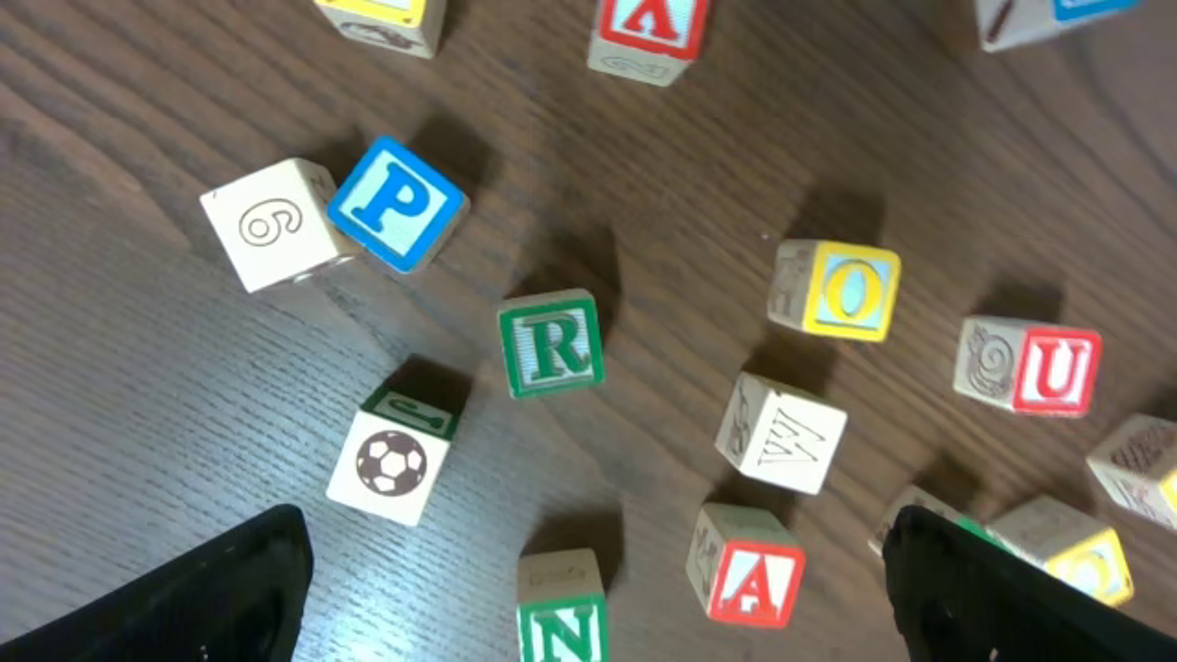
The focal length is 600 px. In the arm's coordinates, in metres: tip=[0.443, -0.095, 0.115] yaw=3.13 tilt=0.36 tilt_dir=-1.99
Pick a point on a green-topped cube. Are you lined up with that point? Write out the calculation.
Green-topped cube: at (548, 328)
Going straight down, the gripper lands at: (546, 401)
Offset right in the picture ≈ 0.001 m
Offset up in the picture ≈ 0.023 m
Picture right, in the arm's axes = (cos(yaw), sin(yaw)) = (cos(3.13), sin(3.13)) = (-1.000, 0.012)
Picture up, in the arm's axes = (-sin(yaw), cos(yaw)) = (-0.012, -1.000)
Move = offset right × picture right + offset up × picture up = 0.001 × (-1.000, 0.012) + 0.023 × (-0.012, -1.000) = (-0.001, -0.023) m
New position = tip + move = (0.443, -0.095) + (-0.001, -0.023) = (0.442, -0.118) m
Length of the move = √((-0.001)² + (-0.023)²) = 0.023 m
Lined up (within 0.02 m)? 0.023 ≥ 0.02, so no
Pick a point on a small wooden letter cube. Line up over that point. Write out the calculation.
Small wooden letter cube: at (561, 591)
Going straight down, the gripper lands at: (546, 401)
Offset right in the picture ≈ 0.006 m
Offset up in the picture ≈ -0.068 m
Picture right, in the arm's axes = (cos(yaw), sin(yaw)) = (cos(3.13), sin(3.13)) = (-1.000, 0.012)
Picture up, in the arm's axes = (-sin(yaw), cos(yaw)) = (-0.012, -1.000)
Move = offset right × picture right + offset up × picture up = 0.006 × (-1.000, 0.012) + (-0.068) × (-0.012, -1.000) = (-0.005, 0.068) m
New position = tip + move = (0.443, -0.095) + (-0.005, 0.068) = (0.438, -0.027) m
Length of the move = √((-0.005)² + 0.068²) = 0.068 m
Already lined up (within 0.02 m)? 0.068 ≥ 0.02, so no
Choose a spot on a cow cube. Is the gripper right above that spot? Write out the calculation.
Cow cube: at (745, 558)
Going straight down, the gripper lands at: (546, 401)
Offset right in the picture ≈ 0.068 m
Offset up in the picture ≈ -0.056 m
Picture right, in the arm's axes = (cos(yaw), sin(yaw)) = (cos(3.13), sin(3.13)) = (-1.000, 0.012)
Picture up, in the arm's axes = (-sin(yaw), cos(yaw)) = (-0.012, -1.000)
Move = offset right × picture right + offset up × picture up = 0.068 × (-1.000, 0.012) + (-0.056) × (-0.012, -1.000) = (-0.067, 0.057) m
New position = tip + move = (0.443, -0.095) + (-0.067, 0.057) = (0.376, -0.038) m
Length of the move = √((-0.067)² + 0.057²) = 0.088 m
Lined up (within 0.02 m)? 0.088 ≥ 0.02, so no
